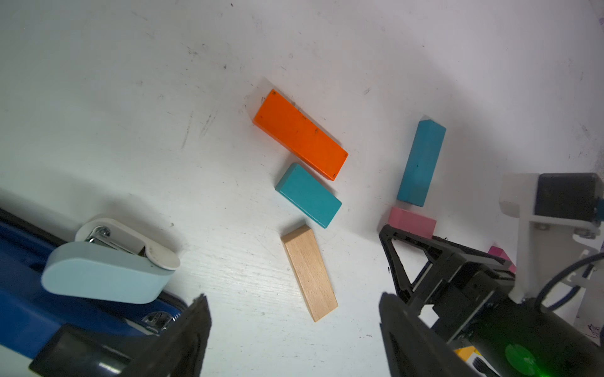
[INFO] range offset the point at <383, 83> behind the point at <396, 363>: 13.9 centimeters.
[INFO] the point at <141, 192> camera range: 15.9 centimeters.
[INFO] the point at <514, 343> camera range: 14.1 centimeters.
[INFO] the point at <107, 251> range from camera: 12.9 centimeters.
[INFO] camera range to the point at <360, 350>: 26.0 centimeters.
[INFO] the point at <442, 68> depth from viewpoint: 24.9 centimeters.
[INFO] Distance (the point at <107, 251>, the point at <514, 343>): 26.8 centimeters.
